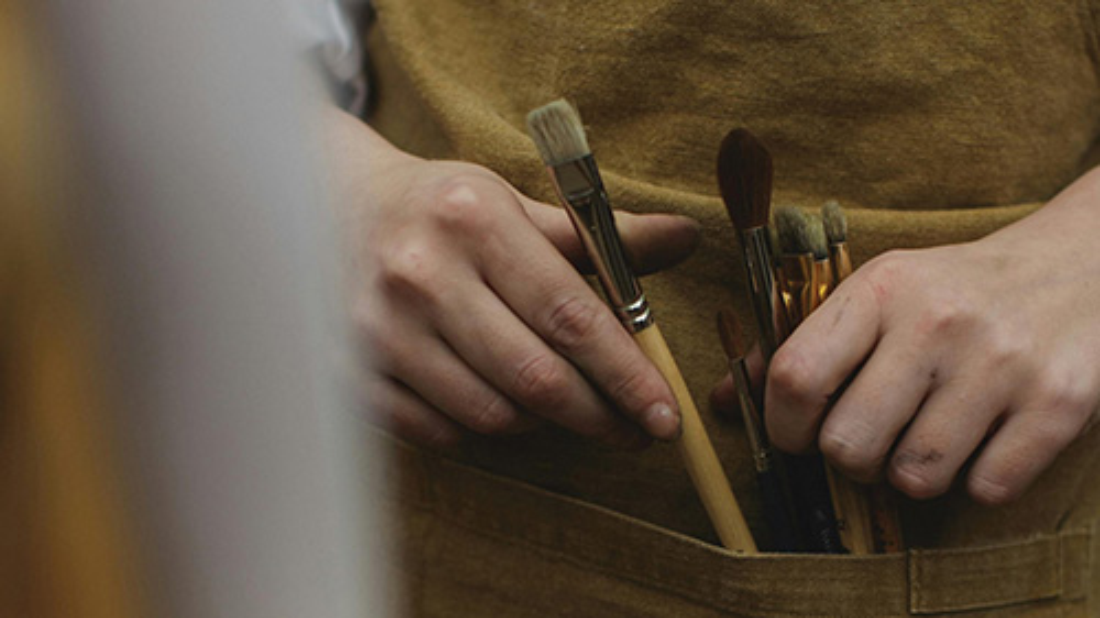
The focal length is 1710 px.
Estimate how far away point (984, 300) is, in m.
0.72
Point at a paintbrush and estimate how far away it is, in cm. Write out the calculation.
Position in the image: (630, 300)
Edges: (546, 106), (744, 550)
Size in the image = √((744 − 546)² + (550 − 106)²) = 486 px
Actual size ≈ 20.0 cm
Distance from the camera = focal length × actual size / size in the image = 1710 × 20.0 / 486 = 70.4 cm
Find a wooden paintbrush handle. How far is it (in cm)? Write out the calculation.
Position in the image: (700, 451)
Edges: (650, 326), (746, 553)
Size in the image = √((746 − 650)² + (553 − 326)²) = 246 px
Actual size ≈ 10.4 cm
Distance from the camera = focal length × actual size / size in the image = 1710 × 10.4 / 246 = 72.3 cm
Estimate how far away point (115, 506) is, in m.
0.44
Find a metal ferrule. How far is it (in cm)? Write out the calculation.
Position in the image: (601, 238)
Edges: (570, 161), (639, 328)
Size in the image = √((639 − 570)² + (328 − 161)²) = 181 px
Actual size ≈ 7.4 cm
Distance from the camera = focal length × actual size / size in the image = 1710 × 7.4 / 181 = 69.9 cm
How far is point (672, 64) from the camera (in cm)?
76.2
